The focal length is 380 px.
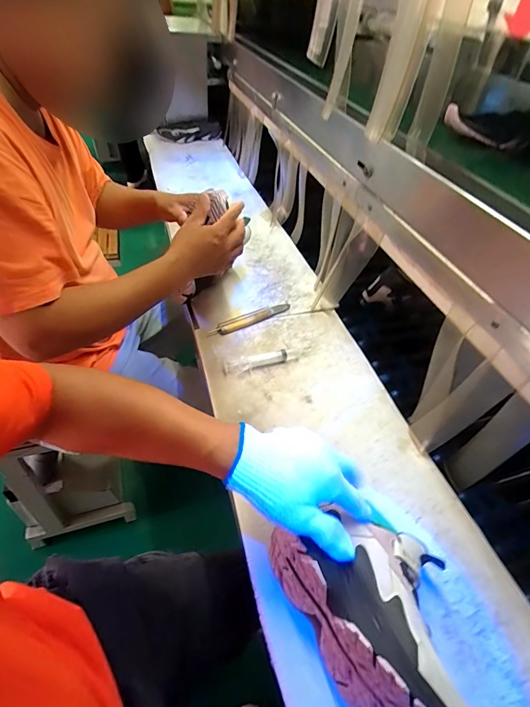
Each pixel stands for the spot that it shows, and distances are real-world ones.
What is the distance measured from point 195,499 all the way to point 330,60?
1176 millimetres

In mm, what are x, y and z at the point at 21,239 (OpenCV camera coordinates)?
(-300, -141, 467)

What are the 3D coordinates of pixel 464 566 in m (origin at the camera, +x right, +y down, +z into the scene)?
(0.245, 0.262, 0.465)

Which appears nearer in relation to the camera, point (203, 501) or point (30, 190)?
point (30, 190)

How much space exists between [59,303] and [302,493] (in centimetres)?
40.2

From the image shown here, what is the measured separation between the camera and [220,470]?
0.380 m

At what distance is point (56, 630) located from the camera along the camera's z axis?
1.425 ft

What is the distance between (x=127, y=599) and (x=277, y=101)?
1.109m

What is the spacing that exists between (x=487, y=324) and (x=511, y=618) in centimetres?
33.7

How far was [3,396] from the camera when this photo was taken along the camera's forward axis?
0.318 meters

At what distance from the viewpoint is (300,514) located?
0.375 m

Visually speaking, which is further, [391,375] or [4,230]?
[391,375]

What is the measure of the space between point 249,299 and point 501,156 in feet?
1.659

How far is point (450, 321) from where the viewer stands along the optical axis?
504 millimetres

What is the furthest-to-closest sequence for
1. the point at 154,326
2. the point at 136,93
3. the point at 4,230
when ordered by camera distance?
the point at 154,326, the point at 4,230, the point at 136,93

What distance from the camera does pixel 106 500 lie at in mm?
1095

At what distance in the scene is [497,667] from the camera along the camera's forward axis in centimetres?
39.8

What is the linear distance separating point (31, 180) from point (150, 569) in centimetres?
57.4

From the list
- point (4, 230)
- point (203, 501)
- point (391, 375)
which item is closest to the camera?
point (4, 230)

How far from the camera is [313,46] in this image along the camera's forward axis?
74.3 centimetres

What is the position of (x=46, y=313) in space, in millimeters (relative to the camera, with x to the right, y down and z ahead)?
(-292, -54, 506)

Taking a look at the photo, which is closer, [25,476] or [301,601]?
[301,601]

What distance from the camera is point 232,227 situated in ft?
2.101
